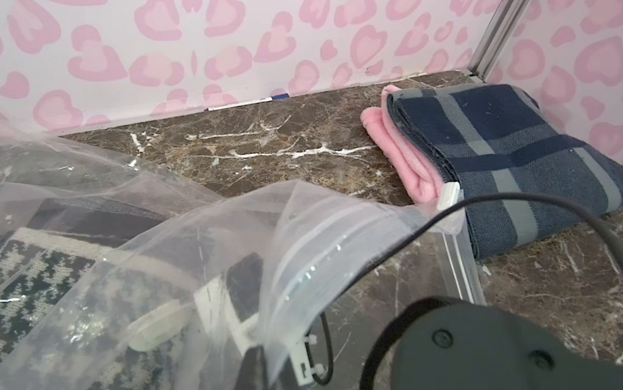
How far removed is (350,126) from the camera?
568mm

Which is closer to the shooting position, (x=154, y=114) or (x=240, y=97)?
(x=154, y=114)

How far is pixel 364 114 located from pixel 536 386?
18.23 inches

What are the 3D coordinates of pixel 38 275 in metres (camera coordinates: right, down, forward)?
(-0.235, 0.064, 0.295)

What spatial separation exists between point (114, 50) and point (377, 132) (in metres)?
0.373

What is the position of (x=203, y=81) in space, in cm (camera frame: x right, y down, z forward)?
(-16.5, -16.1, 52.7)

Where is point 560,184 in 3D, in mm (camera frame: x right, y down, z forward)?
(299, -16, 488)

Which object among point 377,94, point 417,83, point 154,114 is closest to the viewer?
point 154,114

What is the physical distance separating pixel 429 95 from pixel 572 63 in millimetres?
329

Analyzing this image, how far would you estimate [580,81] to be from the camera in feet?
2.228

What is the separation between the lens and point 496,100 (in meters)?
0.549

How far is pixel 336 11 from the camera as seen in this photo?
55.6 cm

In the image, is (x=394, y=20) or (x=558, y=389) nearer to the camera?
(x=558, y=389)

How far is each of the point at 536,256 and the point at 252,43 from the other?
1.476ft

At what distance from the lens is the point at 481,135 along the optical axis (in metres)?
0.504

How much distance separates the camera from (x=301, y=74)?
23.91 inches

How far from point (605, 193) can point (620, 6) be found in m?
0.314

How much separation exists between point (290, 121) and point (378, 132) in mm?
129

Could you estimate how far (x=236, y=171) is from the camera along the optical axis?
46.1 cm

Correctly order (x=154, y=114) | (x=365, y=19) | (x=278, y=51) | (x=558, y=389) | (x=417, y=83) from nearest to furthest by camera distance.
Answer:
1. (x=558, y=389)
2. (x=154, y=114)
3. (x=278, y=51)
4. (x=365, y=19)
5. (x=417, y=83)

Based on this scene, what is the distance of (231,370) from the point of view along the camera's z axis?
19.4 centimetres

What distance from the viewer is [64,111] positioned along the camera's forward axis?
0.454 meters

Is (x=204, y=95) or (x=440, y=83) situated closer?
(x=204, y=95)
